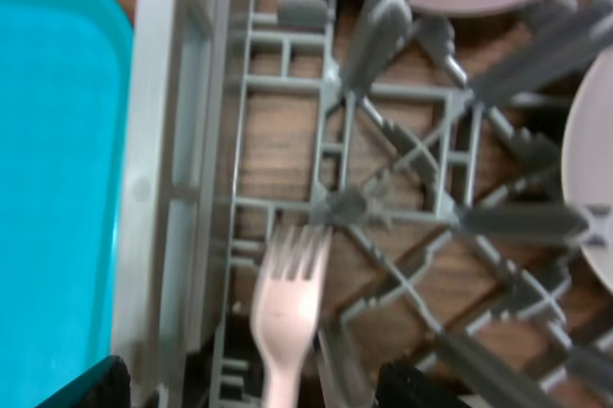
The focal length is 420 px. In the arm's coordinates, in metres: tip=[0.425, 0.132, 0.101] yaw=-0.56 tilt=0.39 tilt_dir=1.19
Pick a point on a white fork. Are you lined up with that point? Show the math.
White fork: at (283, 317)
Where the gripper would land: (262, 326)
Offset right in the picture ~ 0.006 m
Offset up in the picture ~ 0.003 m
Picture right, in the arm's axes = (cos(yaw), sin(yaw)) = (cos(-0.56), sin(-0.56)) = (0.847, -0.531)
Picture up, in the arm's axes = (-sin(yaw), cos(yaw)) = (0.531, 0.847)
Move = offset right * picture right + offset up * picture up = 0.006 * (0.847, -0.531) + 0.003 * (0.531, 0.847) = (0.007, -0.001) m
Target = tip + move = (0.425, 0.132) + (0.007, -0.001) = (0.432, 0.131) m
Length of the move = sqrt(0.007**2 + (-0.001)**2) = 0.007 m
Lined up (within 0.02 m)? 0.007 < 0.02, so yes
